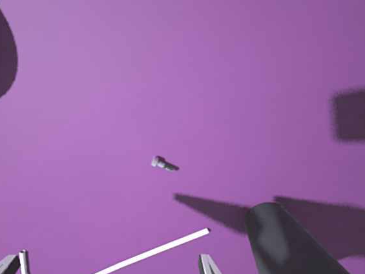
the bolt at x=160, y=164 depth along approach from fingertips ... 10 cm
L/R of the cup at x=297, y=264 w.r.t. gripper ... right
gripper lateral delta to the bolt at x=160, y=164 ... 3 cm right
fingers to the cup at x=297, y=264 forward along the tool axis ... 2 cm
